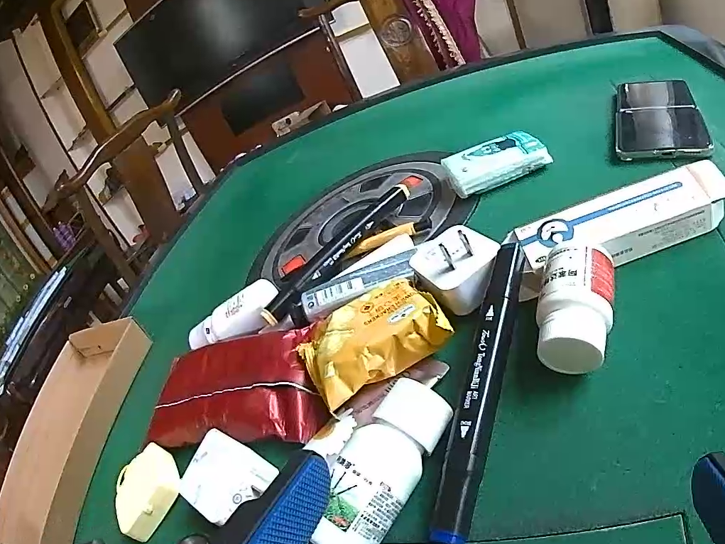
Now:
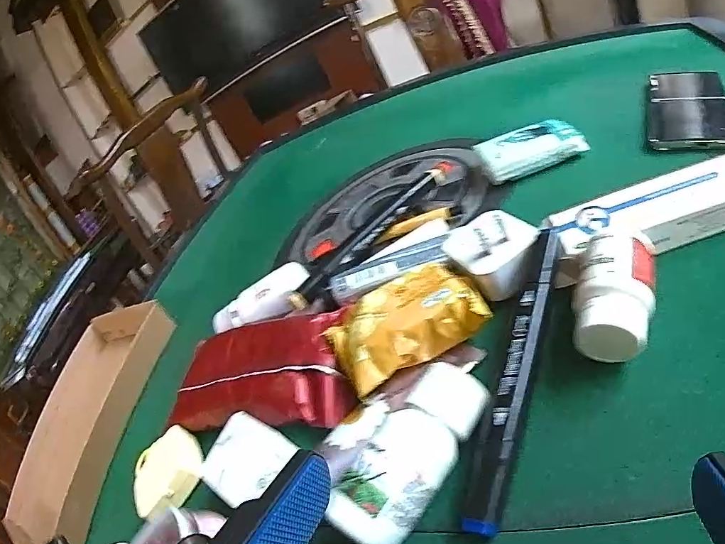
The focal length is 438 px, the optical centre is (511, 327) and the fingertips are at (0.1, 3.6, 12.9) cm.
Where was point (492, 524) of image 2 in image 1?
[460, 534]
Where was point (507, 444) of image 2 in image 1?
[472, 456]
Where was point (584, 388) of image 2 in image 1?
[549, 400]
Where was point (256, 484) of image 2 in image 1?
[231, 499]
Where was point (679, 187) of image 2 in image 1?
[643, 197]
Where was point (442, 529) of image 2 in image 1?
[411, 540]
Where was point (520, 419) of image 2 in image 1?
[483, 432]
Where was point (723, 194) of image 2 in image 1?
[685, 204]
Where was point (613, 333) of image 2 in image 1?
[574, 345]
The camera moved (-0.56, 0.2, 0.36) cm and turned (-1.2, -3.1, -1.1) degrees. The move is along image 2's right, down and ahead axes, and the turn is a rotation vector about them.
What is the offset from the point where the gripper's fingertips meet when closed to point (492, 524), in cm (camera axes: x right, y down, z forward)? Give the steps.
In image 1: (460, 534)
Lens distortion: too large to triangulate
Depth ≈ 15.3 cm
Right of the camera ≈ -0.7 cm
Down from the camera ≈ 7.4 cm
Offset = (right, down, depth) - fingertips = (-0.7, 7.4, 15.3) - (0.1, 3.6, 12.9) = (-0.8, 3.8, 2.4) cm
Is that point where the fingertips would close? no
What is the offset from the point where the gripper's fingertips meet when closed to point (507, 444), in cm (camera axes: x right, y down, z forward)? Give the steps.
In image 1: (472, 456)
Lens distortion: too large to triangulate
Depth ≈ 17.0 cm
Right of the camera = (x - centre x) × depth / focal length = (507 - 511) × 17.0 / 438 = -0.2 cm
Down from the camera = (y - centre y) × depth / focal length = (444 - 327) × 17.0 / 438 = 4.5 cm
Offset = (right, down, depth) - fingertips = (-0.2, 4.5, 17.0) - (0.1, 3.6, 12.9) = (-0.3, 0.9, 4.1) cm
Is that point where the fingertips would close? no
